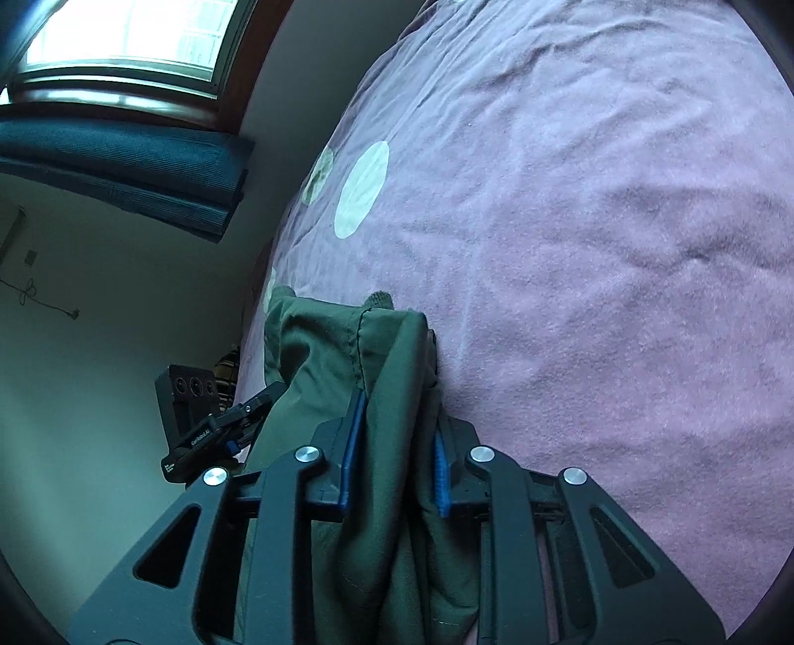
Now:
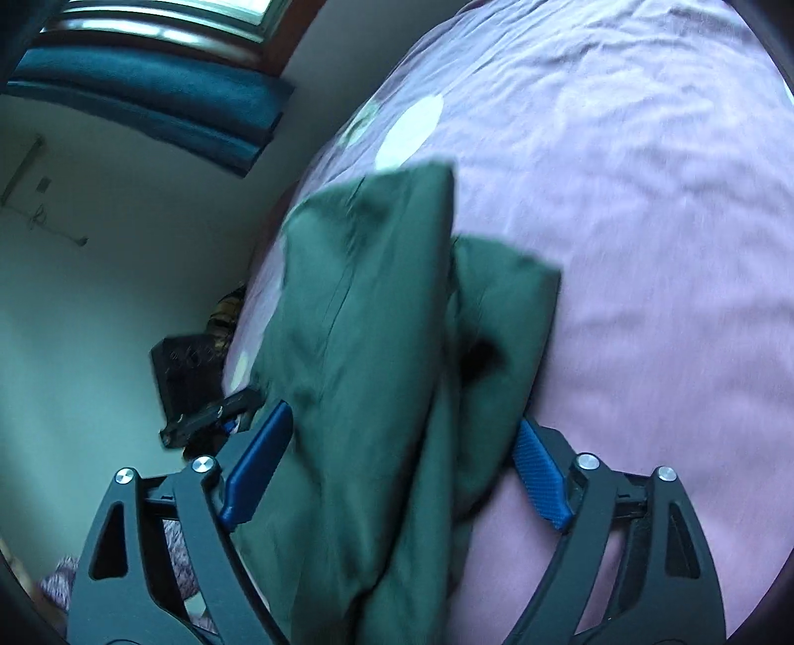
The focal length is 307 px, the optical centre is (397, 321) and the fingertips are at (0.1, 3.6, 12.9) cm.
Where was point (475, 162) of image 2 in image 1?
[428, 228]
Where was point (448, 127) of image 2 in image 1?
[397, 180]
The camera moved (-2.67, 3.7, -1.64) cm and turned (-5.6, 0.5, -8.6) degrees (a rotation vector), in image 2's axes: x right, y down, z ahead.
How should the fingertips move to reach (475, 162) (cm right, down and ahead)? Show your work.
Match in image 1: (428, 228)
Lens distortion: too large to triangulate
Depth by eye ≈ 17.1 cm
Right of the camera ≈ 4.9 cm
Down from the camera ≈ -10.0 cm
From the fingertips = (right, down, depth) − fingertips = (4.9, -10.0, 17.1) − (0.1, 3.6, 12.9) = (4.8, -13.6, 4.2) cm
Would the fingertips close on that exact spot? no
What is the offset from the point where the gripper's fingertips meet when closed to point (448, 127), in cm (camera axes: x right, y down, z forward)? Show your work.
Match in image 1: (397, 180)
Lens distortion: too large to triangulate
Depth by eye ≈ 20.7 cm
Right of the camera ≈ 4.1 cm
Down from the camera ≈ -15.5 cm
From the fingertips = (right, down, depth) − fingertips = (4.1, -15.5, 20.7) − (0.1, 3.6, 12.9) = (4.0, -19.1, 7.8) cm
Would the fingertips close on that exact spot? no
